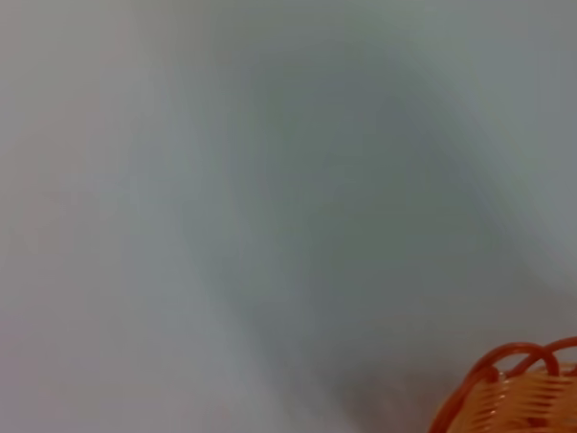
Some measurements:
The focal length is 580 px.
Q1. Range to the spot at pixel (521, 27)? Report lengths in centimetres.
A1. It's roughly 32.9 centimetres from the lens.

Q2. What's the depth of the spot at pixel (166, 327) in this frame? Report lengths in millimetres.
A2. About 226 millimetres from the camera.

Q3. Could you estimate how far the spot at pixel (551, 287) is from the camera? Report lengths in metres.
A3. Approximately 0.272 metres.

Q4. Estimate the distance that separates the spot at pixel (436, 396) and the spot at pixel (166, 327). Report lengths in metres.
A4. About 0.113 metres.

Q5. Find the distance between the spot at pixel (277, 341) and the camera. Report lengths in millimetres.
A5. Around 234 millimetres.

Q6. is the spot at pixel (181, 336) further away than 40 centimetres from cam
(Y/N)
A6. N.

